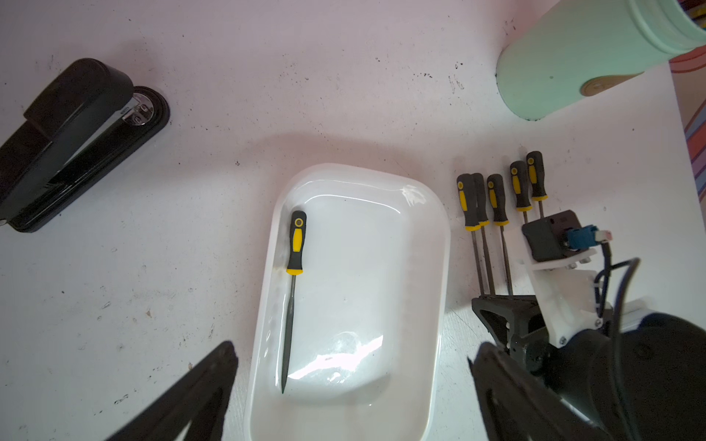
Q1. teleop check: sideways distance from claw to the black stapler at (86, 104), in metres?
A1. 0.198 m to the left, more or less.

Q2. teleop check: sideways distance from claw to the mint-green cup at (594, 43), in metres?
A2. 0.228 m to the right, more or less.

Q3. How much more must the gripper move forward for its fingers to be level with the black stapler at (86, 104), in metres?
A3. Around 0.136 m forward.

Q4. Operator here: in the gripper camera, should I jog up or down to aim at the mint-green cup at (594, 43)?
A4. Should be up.

